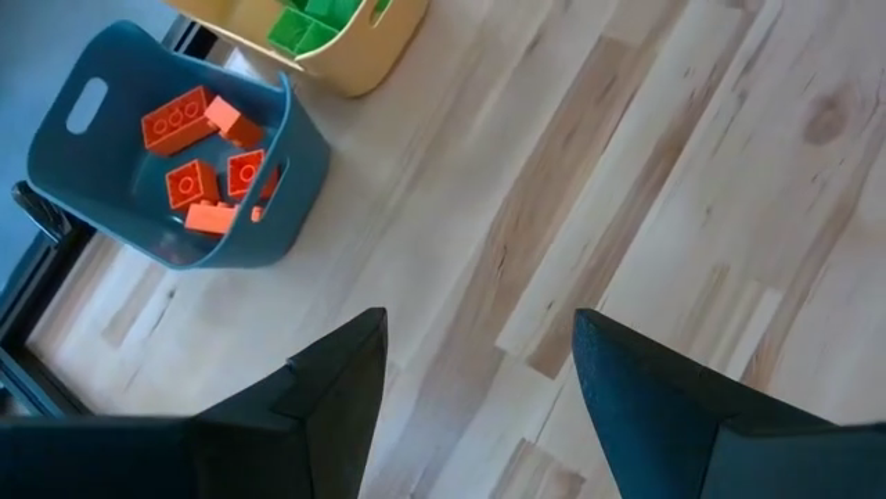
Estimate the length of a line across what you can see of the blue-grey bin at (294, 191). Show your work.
Physical size ≈ 21.0 cm
Edges: (63, 89), (308, 212)
Size in pixels = sqrt((308 - 63)^2 + (212 - 89)^2) = 274 px
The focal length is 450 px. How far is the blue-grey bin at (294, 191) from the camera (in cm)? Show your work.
Distance from the camera = focal length * physical size / size in pixels = 450 * 21.0 / 274 = 34.5 cm
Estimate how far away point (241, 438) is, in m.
0.042
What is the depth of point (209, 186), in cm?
36.3
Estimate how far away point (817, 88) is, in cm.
27.8
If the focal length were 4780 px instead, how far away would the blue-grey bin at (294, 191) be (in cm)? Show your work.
Distance from the camera = focal length * physical size / size in pixels = 4780 * 21.0 / 274 = 366.4 cm
